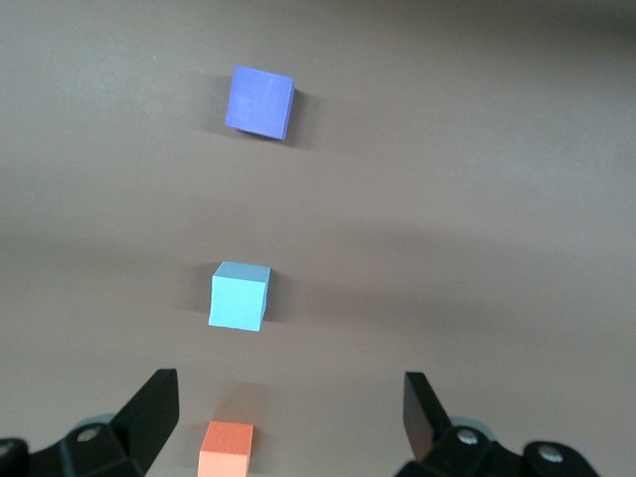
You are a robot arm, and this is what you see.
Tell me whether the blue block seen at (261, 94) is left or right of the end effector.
Left

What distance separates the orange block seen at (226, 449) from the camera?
19.3 inches

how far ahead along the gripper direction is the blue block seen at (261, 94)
9.6 inches

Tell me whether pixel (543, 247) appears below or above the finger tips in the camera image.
Above

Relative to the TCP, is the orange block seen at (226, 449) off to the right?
No

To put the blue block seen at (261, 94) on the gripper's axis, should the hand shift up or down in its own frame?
Up

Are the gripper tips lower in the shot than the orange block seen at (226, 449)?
No

